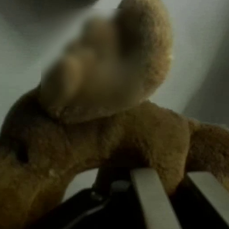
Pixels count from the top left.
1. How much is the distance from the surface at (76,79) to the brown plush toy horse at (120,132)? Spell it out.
Twenty-eight millimetres
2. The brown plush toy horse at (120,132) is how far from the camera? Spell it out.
One hundred thirty millimetres
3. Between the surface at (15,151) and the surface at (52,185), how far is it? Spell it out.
Twenty millimetres
